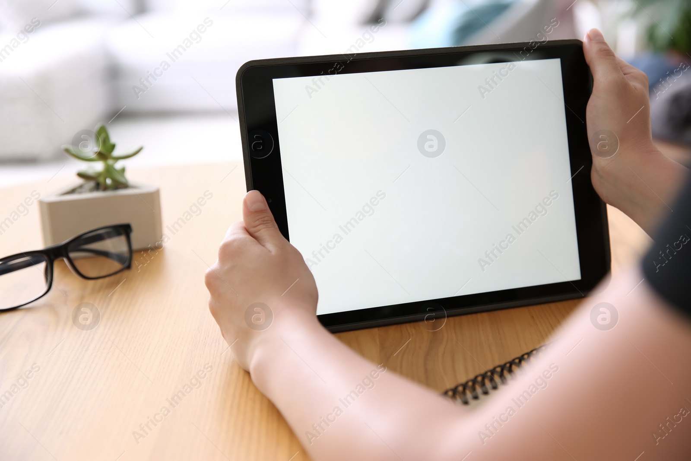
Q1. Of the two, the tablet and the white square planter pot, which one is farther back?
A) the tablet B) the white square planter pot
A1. B)

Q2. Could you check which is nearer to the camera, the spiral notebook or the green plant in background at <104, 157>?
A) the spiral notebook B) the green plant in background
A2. A)

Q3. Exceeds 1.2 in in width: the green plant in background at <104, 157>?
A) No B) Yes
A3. B)

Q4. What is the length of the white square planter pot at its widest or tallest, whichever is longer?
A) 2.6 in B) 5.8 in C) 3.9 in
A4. C)

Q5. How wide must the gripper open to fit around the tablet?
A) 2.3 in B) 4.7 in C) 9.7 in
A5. C)

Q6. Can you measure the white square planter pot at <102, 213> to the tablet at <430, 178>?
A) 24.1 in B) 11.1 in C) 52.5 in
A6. B)

